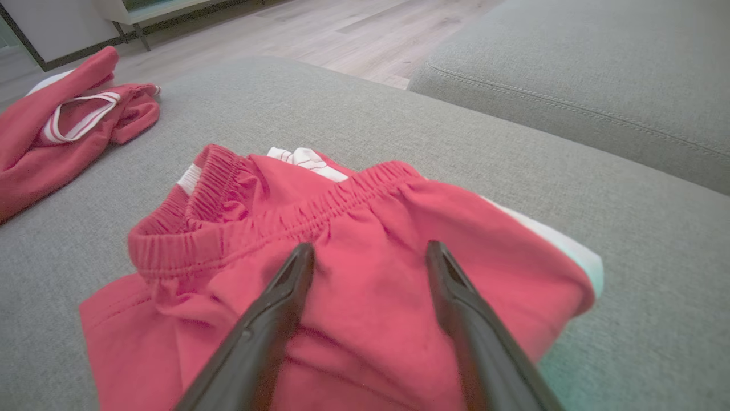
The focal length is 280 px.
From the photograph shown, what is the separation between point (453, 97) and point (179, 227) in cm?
41.6

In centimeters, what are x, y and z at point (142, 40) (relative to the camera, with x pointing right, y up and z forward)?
(-126.7, 107.1, 152.6)

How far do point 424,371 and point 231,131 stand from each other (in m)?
0.256

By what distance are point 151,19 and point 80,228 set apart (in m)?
2.072

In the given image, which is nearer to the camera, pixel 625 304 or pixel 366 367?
pixel 366 367

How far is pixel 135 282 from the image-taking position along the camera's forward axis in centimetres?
13.4

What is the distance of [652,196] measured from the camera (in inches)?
7.27

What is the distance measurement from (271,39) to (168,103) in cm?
157.5

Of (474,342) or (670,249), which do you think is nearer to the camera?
(474,342)

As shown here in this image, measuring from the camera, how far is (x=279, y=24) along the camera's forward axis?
1.718 metres

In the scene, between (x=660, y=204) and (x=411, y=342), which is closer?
(x=411, y=342)

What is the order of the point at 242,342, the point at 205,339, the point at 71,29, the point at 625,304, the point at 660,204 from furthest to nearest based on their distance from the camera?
the point at 71,29
the point at 660,204
the point at 625,304
the point at 205,339
the point at 242,342

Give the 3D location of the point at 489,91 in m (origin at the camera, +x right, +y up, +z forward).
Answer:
(0.177, 0.197, 0.397)

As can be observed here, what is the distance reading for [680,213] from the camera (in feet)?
0.567

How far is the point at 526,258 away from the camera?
3.65 inches

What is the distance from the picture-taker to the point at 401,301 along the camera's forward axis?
0.090 m

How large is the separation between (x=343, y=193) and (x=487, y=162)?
0.460 ft

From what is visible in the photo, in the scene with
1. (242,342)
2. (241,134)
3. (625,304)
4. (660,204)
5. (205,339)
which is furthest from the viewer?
(241,134)

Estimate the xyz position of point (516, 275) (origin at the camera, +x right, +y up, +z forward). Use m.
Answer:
(0.051, -0.016, 0.095)

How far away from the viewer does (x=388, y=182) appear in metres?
0.115

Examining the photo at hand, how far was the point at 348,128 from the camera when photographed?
0.244 metres

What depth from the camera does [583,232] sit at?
0.526ft

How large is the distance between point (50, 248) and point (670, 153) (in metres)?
0.593
